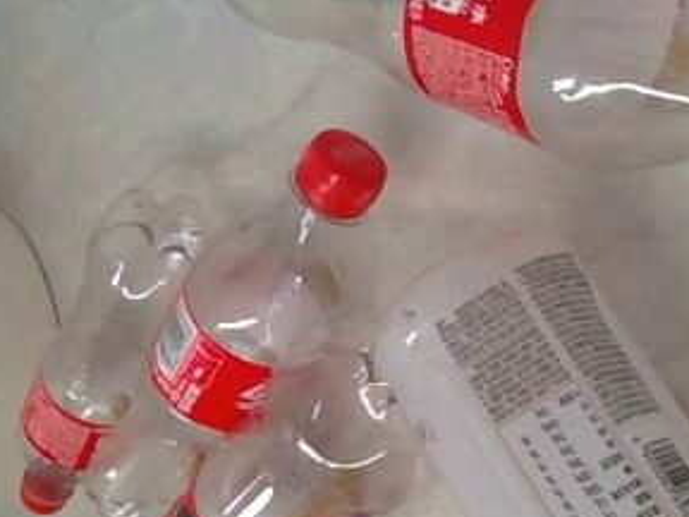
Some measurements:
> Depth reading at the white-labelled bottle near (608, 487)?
About 22.8 centimeters.
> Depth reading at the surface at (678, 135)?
About 22.9 centimeters.
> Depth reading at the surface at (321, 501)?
About 32.0 centimeters.
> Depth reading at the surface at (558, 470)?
About 23.3 centimeters.
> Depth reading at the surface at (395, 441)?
About 30.1 centimeters.
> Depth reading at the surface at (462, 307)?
About 25.3 centimeters.
